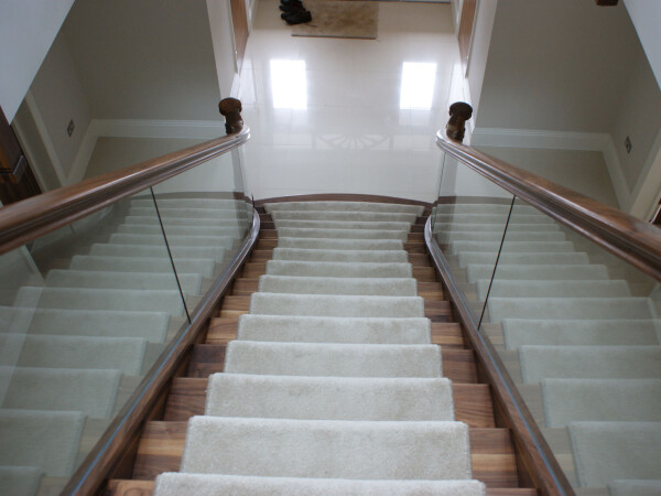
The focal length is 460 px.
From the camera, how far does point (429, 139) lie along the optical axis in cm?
520

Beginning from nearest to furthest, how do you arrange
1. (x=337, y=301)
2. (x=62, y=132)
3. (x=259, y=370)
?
(x=259, y=370), (x=337, y=301), (x=62, y=132)

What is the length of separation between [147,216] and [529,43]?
4402 mm

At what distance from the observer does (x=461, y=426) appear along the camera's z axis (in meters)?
1.42

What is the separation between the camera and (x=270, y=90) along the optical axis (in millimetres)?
5910

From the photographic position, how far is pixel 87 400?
1231 mm

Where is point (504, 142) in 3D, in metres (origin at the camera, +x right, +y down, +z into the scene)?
(1.97, -1.19, 5.25)

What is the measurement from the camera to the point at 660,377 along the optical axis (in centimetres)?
95

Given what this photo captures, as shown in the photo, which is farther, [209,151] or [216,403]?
[209,151]

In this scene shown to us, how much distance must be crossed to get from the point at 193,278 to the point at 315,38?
613cm

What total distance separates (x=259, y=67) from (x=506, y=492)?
6.13 meters

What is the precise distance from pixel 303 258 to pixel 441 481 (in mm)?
1920

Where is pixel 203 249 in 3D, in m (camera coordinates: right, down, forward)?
(-0.60, 0.01, 2.18)

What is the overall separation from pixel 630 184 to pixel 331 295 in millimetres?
3784

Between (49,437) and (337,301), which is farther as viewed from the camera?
(337,301)

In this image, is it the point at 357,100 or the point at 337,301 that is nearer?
the point at 337,301

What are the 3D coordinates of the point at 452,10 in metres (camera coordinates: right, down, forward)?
(1.99, -3.89, 7.59)

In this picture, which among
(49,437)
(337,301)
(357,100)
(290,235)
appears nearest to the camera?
(49,437)

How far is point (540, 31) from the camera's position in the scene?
4496 millimetres

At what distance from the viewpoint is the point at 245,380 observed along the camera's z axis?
5.34ft

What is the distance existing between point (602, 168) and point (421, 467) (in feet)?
15.6

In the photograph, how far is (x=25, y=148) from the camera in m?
4.10

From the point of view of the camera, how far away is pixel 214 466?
53.1 inches
